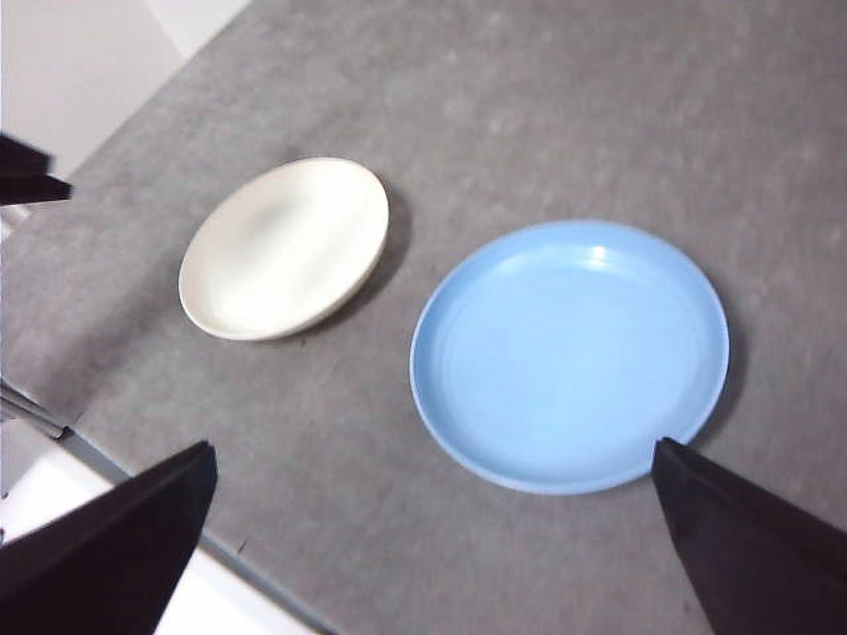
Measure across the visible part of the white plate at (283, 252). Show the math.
Physical size: about 19.7 cm
Edges: (188, 312), (383, 188)
Size in pixels = sqrt((383 - 188)^2 + (312 - 188)^2) = 231 px
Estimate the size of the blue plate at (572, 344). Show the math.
Physical size: about 19.7 cm
Edges: (410, 357), (728, 357)
Size in pixels = 728 - 410 = 318 px
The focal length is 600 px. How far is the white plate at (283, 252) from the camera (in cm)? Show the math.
Depth = focal length * physical size / size in pixels = 600 * 19.7 / 231 = 51.2 cm
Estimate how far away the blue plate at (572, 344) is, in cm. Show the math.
Depth = focal length * physical size / size in pixels = 600 * 19.7 / 318 = 37.2 cm
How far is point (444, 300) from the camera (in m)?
0.434
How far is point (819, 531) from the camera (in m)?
0.084
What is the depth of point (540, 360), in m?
0.399
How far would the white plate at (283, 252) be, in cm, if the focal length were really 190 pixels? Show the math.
Depth = focal length * physical size / size in pixels = 190 * 19.7 / 231 = 16.2 cm
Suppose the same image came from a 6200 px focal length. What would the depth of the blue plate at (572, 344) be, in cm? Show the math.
Depth = focal length * physical size / size in pixels = 6200 * 19.7 / 318 = 384.1 cm
